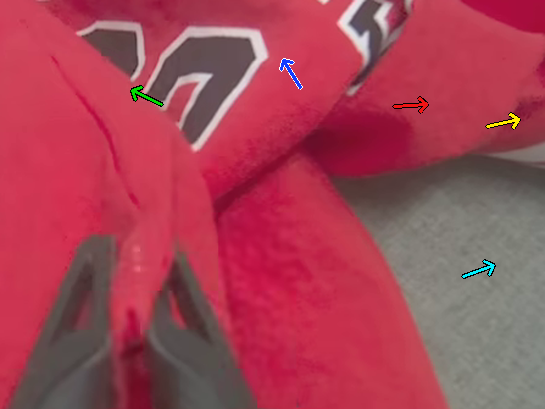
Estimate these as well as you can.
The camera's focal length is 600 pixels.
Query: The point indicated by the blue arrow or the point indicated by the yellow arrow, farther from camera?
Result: the point indicated by the yellow arrow
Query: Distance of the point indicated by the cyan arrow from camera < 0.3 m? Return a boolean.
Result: true
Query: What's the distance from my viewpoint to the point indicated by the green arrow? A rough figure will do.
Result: ~0.14 m
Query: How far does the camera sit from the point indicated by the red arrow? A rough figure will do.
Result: ~0.14 m
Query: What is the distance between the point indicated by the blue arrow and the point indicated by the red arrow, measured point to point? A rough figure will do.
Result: ~0.03 m
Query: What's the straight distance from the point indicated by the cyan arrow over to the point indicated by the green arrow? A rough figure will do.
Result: ~0.10 m
